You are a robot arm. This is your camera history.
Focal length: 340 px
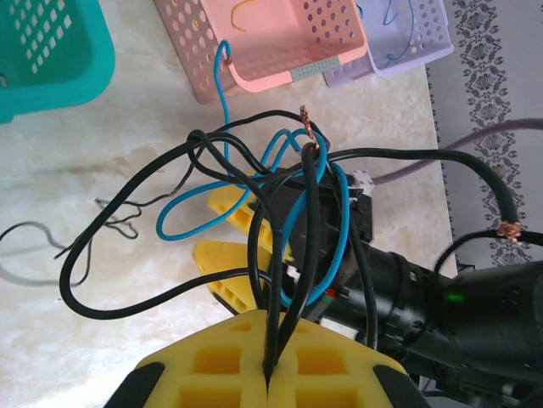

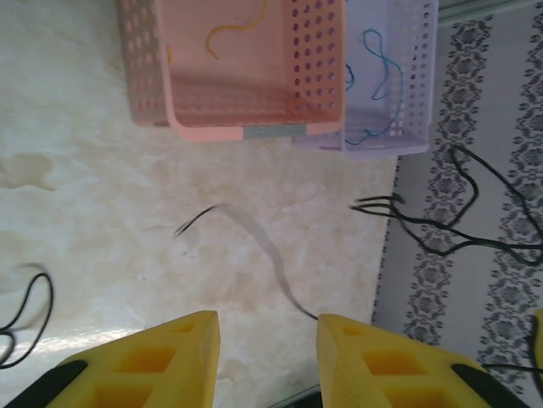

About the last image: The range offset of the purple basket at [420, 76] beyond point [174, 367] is 465 millimeters.
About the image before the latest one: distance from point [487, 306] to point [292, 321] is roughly 131 millimeters
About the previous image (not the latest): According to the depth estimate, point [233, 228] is 363 millimeters from the camera.
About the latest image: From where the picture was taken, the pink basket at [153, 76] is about 236 millimeters away.
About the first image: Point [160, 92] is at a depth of 323 millimeters.
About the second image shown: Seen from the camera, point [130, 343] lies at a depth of 72 millimeters.
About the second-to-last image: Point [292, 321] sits 76 millimeters from the camera.
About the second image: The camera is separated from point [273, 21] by 379 millimeters.
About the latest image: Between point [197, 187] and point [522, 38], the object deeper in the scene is point [522, 38].
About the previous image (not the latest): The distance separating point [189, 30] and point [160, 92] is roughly 64 millimeters.
